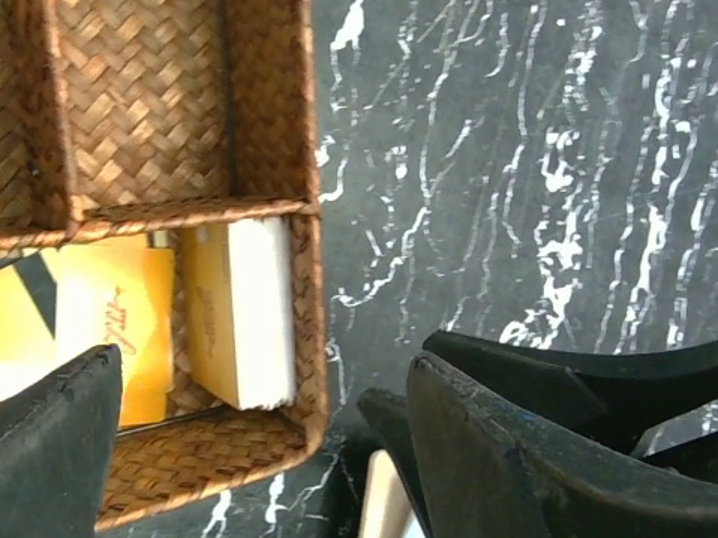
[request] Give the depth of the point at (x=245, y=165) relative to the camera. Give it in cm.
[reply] 30.7cm
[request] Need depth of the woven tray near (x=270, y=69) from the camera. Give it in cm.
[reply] 27.4cm
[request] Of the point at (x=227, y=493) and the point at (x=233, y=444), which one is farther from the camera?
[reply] The point at (x=227, y=493)
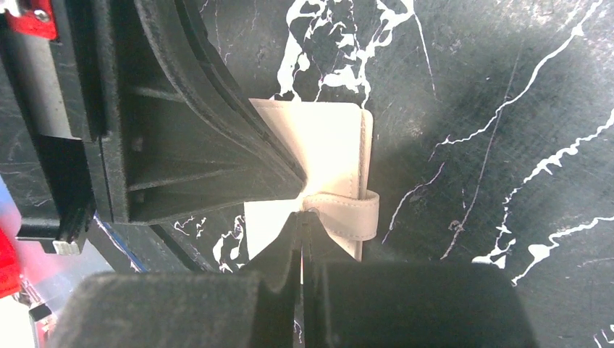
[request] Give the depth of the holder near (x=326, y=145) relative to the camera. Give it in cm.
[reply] 15.3cm
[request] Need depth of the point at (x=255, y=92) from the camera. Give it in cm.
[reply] 18.2cm
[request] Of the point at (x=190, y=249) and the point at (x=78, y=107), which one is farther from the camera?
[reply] The point at (x=190, y=249)
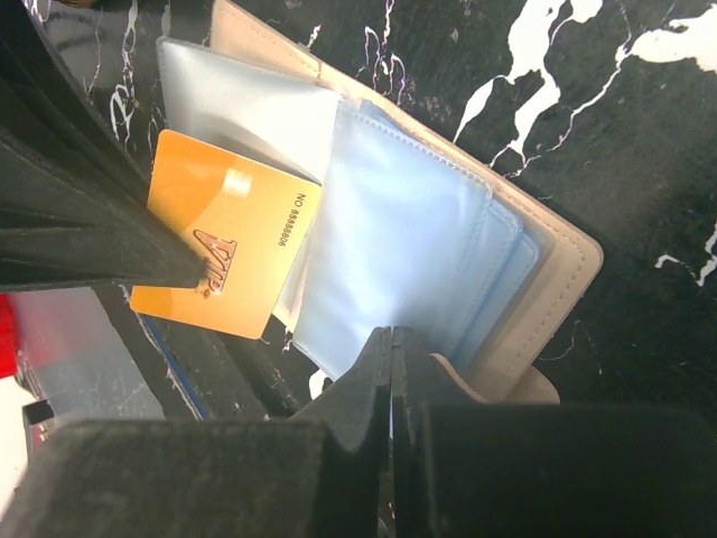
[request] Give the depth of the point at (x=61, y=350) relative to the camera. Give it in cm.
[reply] 55.3cm
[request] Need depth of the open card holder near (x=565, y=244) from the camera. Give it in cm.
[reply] 11.3cm
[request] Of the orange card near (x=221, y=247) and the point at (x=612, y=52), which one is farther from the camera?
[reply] The orange card near (x=221, y=247)
